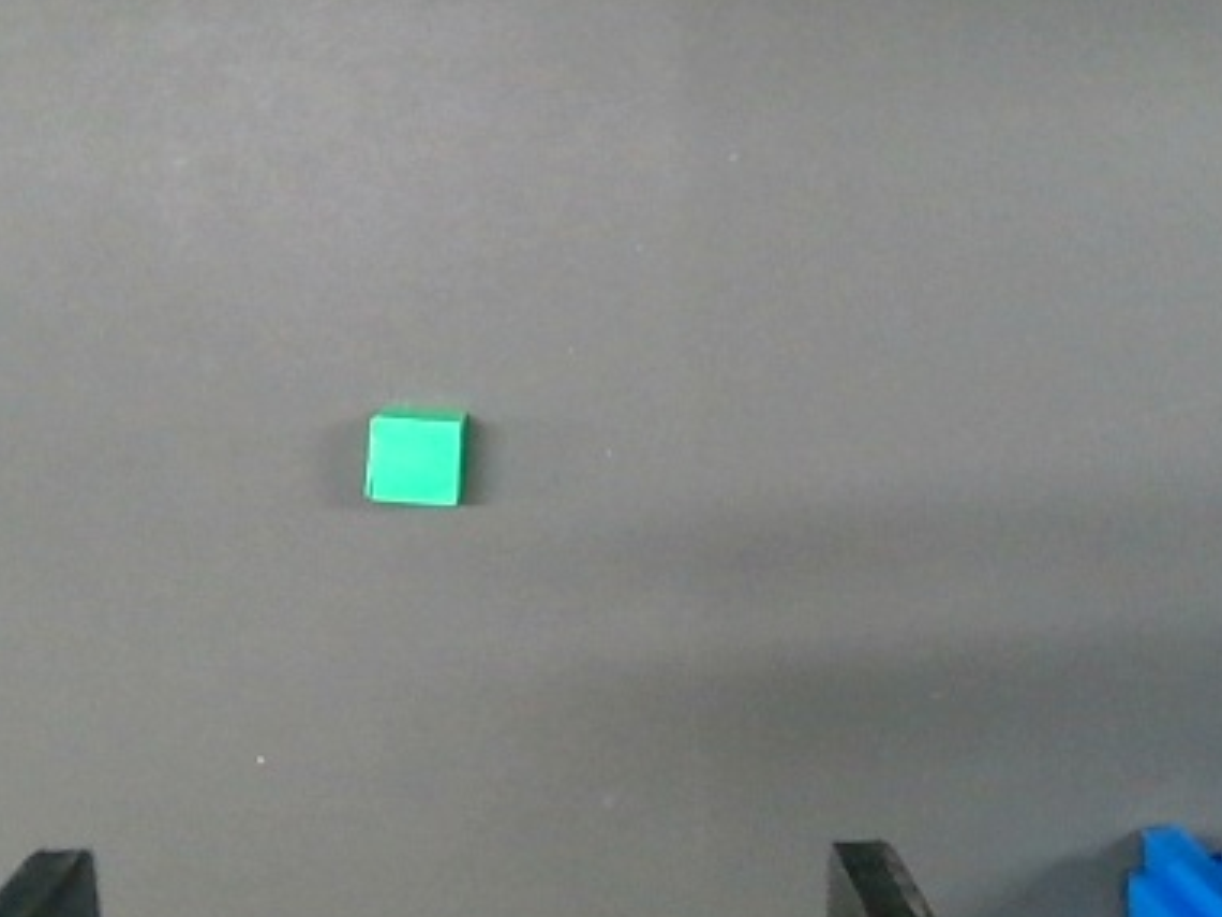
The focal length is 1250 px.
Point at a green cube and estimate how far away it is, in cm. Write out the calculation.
Location: (416, 458)
Endpoints: (364, 458), (467, 458)
Apparent span = 467 - 364 = 103 px
True span ≈ 4.4 cm
Distance from the camera = focal length × true span / apparent span = 1250 × 4.4 / 103 = 53.4 cm
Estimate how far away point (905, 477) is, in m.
0.546
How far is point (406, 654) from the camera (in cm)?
55.8
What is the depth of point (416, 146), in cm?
52.5
